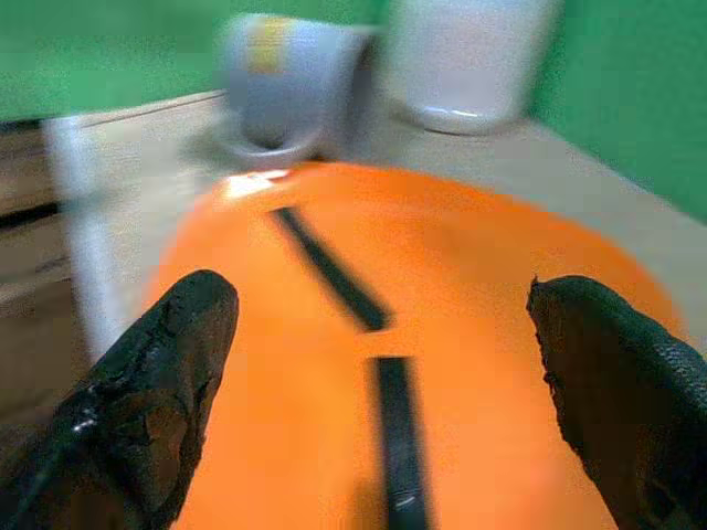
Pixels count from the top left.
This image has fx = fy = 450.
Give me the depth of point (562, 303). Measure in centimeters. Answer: It's roughly 8.8 cm from the lens.
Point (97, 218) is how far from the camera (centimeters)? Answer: I'd say 25.3 cm.
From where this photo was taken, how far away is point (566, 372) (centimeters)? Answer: Around 8.7 cm.
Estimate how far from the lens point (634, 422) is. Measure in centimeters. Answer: It's roughly 6.8 cm from the lens.
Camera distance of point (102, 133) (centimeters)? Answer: Approximately 31.3 cm.
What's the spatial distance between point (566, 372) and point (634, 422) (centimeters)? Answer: roughly 1.9 cm
